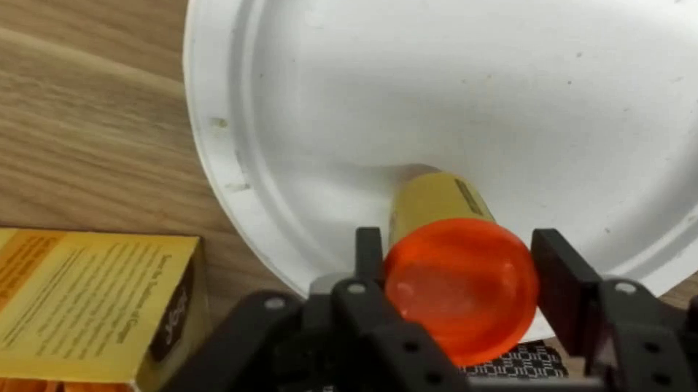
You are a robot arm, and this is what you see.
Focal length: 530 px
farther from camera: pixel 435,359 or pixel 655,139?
Pixel 655,139 is further.
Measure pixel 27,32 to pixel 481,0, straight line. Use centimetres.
16.2 cm or so.
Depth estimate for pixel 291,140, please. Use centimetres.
About 20.7 cm.
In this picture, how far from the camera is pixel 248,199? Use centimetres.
Its depth is about 20.3 cm.
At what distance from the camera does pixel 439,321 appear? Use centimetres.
It's roughly 16.1 cm from the lens.
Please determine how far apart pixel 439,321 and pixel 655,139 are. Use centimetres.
I'd say 11.7 cm.
